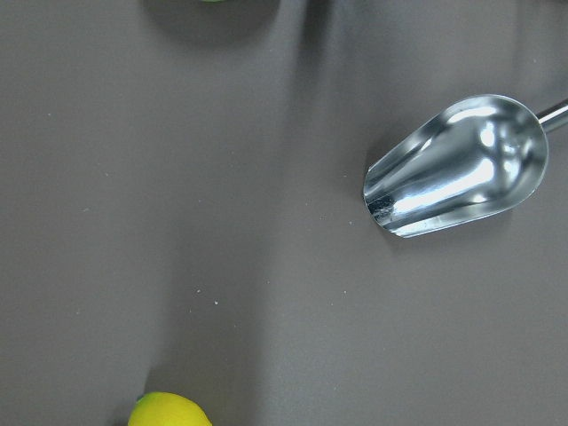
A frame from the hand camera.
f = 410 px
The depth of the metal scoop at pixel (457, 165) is 349mm.
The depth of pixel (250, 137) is 379mm.
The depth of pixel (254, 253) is 376mm.
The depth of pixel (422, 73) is 376mm.
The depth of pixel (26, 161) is 387mm.
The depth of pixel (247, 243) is 377mm.
